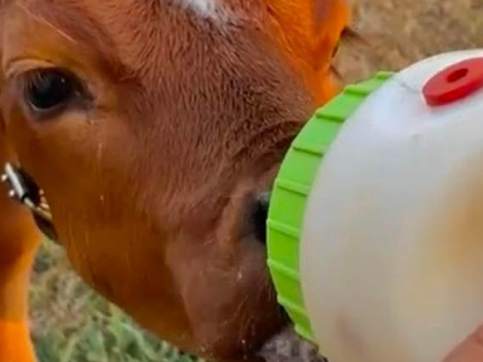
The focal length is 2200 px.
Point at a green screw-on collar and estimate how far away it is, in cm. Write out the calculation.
Position in the image: (298, 196)
Edge pixels: (295, 331), (348, 85)
Apparent span = sqrt((348 - 295)**2 + (331 - 85)**2) = 252 px
Physical span ~ 6.9 cm
Depth = focal length * physical span / apparent span = 2200 * 6.9 / 252 = 60.2 cm
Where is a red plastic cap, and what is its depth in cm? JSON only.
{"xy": [459, 80], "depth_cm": 55.3}
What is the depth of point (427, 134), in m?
0.551
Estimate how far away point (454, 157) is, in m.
0.543
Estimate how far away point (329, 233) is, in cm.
57.6
